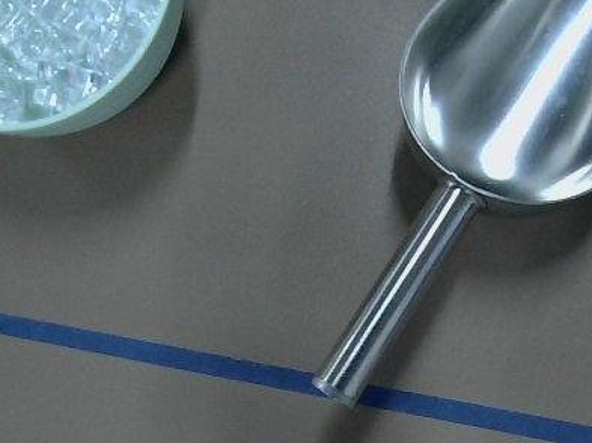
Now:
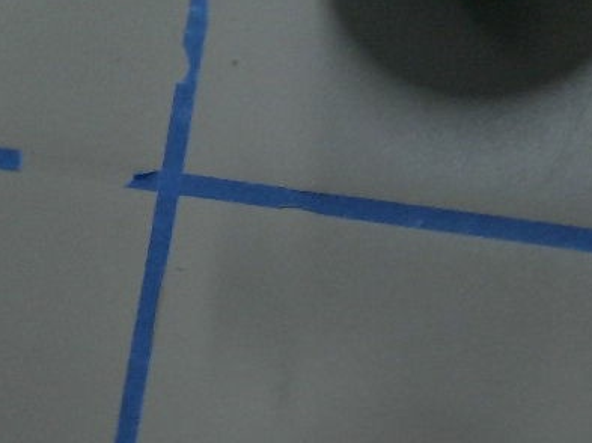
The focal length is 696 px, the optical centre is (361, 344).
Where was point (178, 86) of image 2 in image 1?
out of view
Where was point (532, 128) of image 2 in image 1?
[92, 248]
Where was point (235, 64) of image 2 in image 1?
out of view
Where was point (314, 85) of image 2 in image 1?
out of view
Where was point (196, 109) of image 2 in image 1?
out of view
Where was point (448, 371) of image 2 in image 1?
out of view
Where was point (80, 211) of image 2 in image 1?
out of view
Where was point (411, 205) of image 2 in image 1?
out of view
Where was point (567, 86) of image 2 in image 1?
[122, 211]
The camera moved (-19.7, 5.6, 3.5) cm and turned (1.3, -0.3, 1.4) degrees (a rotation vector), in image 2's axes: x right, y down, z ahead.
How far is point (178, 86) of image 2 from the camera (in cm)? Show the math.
Same point in image 1: out of view, so can't triangulate
Depth ≈ 31.0 cm
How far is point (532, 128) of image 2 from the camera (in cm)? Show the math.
Same point in image 1: (92, 248)
Lens distortion: small
Without the rotation = (92, 248) rotated by (-1.3, 0.3, -1.4) degrees = (95, 271)
Disparity in x = 95 - 532 = -437 px
Pixels from centre = 95 - 361 = -266 px
Depth = (focal length × move right - pixels from centre × move ahead) / disparity = (696 × (-19.7) - (-266) × 3.5) / (-437) = (-13711.2 - (-931)) / (-437) = -12780.2 / (-437) = 29.2 cm
